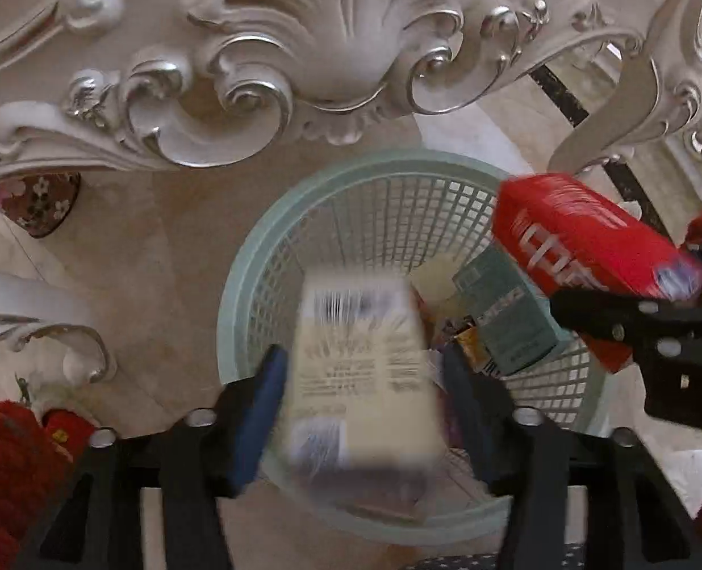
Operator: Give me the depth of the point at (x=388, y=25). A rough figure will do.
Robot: 120 millimetres.
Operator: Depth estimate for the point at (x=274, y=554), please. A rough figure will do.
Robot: 321 millimetres.
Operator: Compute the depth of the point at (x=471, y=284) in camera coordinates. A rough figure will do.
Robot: 238 millimetres.
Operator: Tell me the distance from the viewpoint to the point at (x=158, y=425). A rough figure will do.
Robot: 376 millimetres.
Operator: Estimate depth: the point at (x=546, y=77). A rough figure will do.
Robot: 627 millimetres.
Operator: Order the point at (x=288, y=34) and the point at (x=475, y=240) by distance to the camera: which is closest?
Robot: The point at (x=288, y=34).
